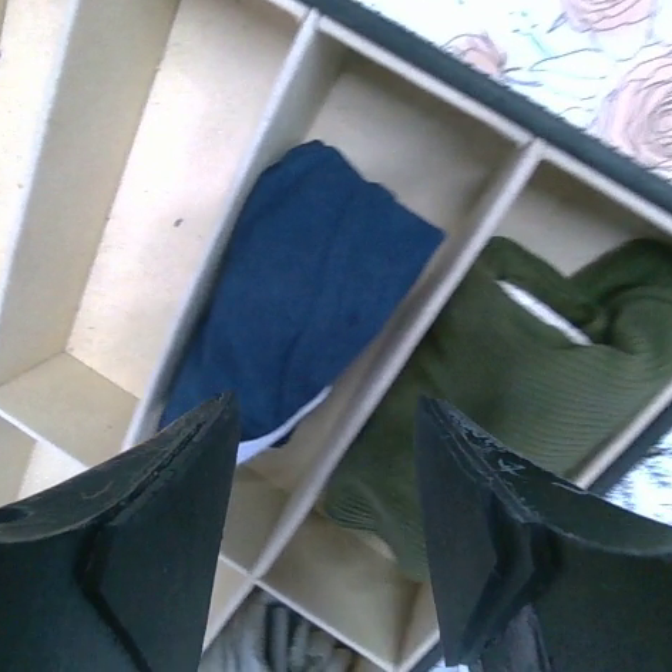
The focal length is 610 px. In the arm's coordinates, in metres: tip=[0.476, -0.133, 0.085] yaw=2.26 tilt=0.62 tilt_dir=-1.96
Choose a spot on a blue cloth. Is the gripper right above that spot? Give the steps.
Blue cloth: pixel (332, 248)
Where the gripper would land: (343, 383)
Offset right in the picture ≈ -0.003 m
Offset up in the picture ≈ 0.037 m
Picture right, in the arm's axes = (cos(yaw), sin(yaw)) = (cos(2.26), sin(2.26)) = (-0.636, 0.772)
Picture up, in the arm's axes = (-sin(yaw), cos(yaw)) = (-0.772, -0.636)
Move = offset right × picture right + offset up × picture up = -0.003 × (-0.636, 0.772) + 0.037 × (-0.772, -0.636) = (-0.027, -0.026) m
New position = tip + move = (0.476, -0.133) + (-0.027, -0.026) = (0.449, -0.159) m
Length of the move = √((-0.027)² + (-0.026)²) = 0.037 m
Lined up (within 0.02 m)? 0.037 ≥ 0.02, so no
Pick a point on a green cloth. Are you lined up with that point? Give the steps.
Green cloth: pixel (546, 390)
Where the gripper would land: (343, 383)
Offset right in the picture ≈ 0.051 m
Offset up in the picture ≈ 0.008 m
Picture right, in the arm's axes = (cos(yaw), sin(yaw)) = (cos(2.26), sin(2.26)) = (-0.636, 0.772)
Picture up, in the arm's axes = (-sin(yaw), cos(yaw)) = (-0.772, -0.636)
Move = offset right × picture right + offset up × picture up = 0.051 × (-0.636, 0.772) + 0.008 × (-0.772, -0.636) = (-0.039, 0.034) m
New position = tip + move = (0.476, -0.133) + (-0.039, 0.034) = (0.437, -0.099) m
Length of the move = √((-0.039)² + 0.034²) = 0.052 m
Lined up (within 0.02 m)? 0.052 ≥ 0.02, so no
